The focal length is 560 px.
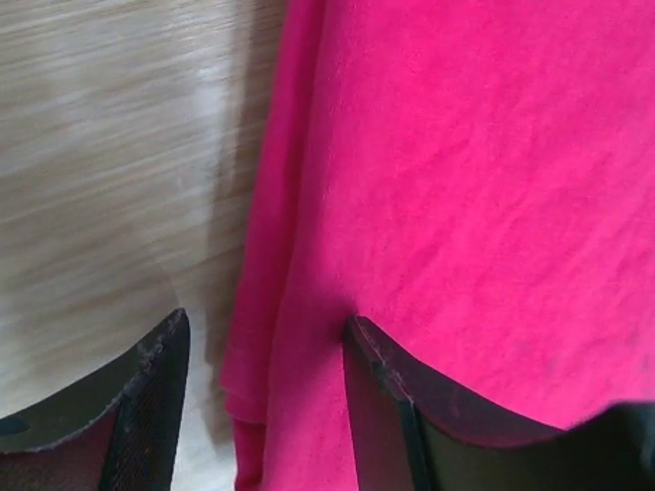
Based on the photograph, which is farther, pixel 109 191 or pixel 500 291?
pixel 500 291

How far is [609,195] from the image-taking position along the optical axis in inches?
7.92

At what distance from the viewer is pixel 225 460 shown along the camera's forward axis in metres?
0.17

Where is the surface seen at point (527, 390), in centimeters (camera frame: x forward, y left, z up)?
(20.6, -7.2, -5.3)

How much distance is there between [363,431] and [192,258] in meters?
0.06

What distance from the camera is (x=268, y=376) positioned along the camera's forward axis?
0.15m

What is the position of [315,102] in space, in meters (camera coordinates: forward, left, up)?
(0.133, 0.003, 0.034)

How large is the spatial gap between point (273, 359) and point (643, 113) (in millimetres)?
151

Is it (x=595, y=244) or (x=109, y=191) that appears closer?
(x=109, y=191)

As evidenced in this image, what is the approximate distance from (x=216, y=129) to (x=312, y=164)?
26 mm

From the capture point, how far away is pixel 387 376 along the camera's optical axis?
0.10 m

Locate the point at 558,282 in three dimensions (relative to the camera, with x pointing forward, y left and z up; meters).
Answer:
(0.201, -0.081, -0.013)

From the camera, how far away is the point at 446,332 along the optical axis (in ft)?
0.58

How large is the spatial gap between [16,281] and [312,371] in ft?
0.26

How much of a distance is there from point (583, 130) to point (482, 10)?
59 mm

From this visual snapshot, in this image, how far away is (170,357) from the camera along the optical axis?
0.375 feet

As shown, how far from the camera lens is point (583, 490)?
4.2 cm

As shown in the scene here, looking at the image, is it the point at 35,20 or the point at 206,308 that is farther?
the point at 206,308

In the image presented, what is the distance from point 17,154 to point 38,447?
0.275 ft

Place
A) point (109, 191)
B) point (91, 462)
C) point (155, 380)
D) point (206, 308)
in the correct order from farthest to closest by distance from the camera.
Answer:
1. point (206, 308)
2. point (109, 191)
3. point (155, 380)
4. point (91, 462)

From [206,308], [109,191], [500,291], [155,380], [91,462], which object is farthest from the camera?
[500,291]

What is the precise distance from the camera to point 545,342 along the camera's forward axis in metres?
0.20

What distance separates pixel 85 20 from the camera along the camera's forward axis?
0.380ft
